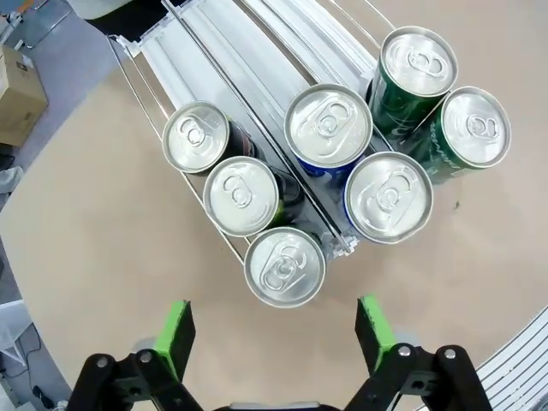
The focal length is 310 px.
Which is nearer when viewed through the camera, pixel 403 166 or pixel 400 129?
pixel 403 166

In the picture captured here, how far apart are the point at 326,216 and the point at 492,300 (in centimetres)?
21.8

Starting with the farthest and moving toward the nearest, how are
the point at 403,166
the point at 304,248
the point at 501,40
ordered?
the point at 501,40 > the point at 304,248 > the point at 403,166

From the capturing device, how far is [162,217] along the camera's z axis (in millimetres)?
346

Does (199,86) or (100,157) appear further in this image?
(100,157)

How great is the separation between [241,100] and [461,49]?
0.271 m

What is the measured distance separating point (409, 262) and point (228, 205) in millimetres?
203

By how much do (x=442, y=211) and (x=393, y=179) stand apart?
0.166 m

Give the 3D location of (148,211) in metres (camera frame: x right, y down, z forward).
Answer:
(-0.152, 0.004, 0.350)

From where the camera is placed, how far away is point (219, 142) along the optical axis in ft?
0.670

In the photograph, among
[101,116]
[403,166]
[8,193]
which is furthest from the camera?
[8,193]

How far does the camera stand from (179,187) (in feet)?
1.123

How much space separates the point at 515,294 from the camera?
0.269 metres

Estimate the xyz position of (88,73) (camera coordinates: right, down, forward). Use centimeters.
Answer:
(-107.9, -77.8, 143.3)

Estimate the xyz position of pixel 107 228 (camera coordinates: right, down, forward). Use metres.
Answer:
(-0.219, 0.027, 0.361)

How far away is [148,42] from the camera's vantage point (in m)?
0.350

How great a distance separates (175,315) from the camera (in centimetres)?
12.4

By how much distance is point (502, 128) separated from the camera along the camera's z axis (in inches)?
6.00

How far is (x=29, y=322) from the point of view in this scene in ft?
4.570

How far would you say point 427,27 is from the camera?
0.292 meters

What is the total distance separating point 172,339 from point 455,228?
11.53 inches

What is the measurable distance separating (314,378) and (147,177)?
1.004ft

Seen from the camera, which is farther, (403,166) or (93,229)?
(93,229)
